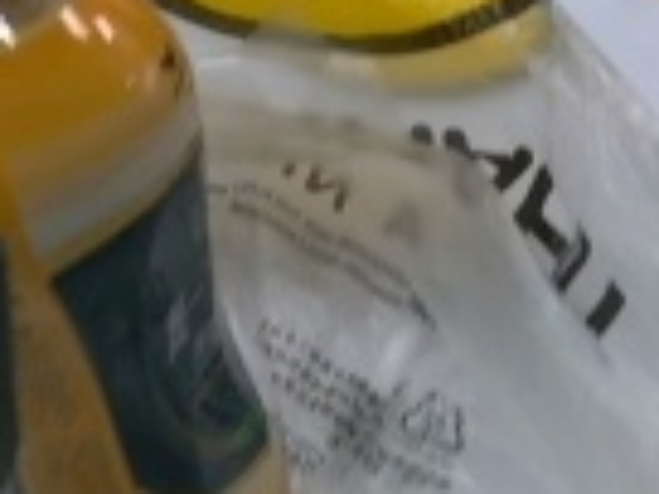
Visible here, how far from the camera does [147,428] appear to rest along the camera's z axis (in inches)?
7.15

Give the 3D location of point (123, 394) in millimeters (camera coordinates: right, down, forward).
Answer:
(-34, 24, 173)

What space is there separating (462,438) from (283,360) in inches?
1.86

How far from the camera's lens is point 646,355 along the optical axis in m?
0.26

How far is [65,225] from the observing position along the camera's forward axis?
14.4 centimetres

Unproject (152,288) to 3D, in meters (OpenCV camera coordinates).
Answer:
(-0.028, 0.006, 0.163)

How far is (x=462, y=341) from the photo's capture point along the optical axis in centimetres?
26.0

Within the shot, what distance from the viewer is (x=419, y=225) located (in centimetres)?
27.0

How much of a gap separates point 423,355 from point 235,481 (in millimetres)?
70

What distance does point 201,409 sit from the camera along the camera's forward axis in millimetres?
190

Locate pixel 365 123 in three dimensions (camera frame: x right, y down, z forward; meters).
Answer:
(0.009, -0.032, 0.271)

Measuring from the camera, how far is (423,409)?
249 millimetres

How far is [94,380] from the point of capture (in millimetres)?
168

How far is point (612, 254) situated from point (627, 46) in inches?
4.42

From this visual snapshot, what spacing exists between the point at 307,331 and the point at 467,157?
60 mm

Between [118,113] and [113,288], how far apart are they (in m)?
0.03

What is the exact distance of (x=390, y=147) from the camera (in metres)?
0.27

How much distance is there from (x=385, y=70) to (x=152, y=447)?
0.12m

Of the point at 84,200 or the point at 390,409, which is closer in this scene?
the point at 84,200
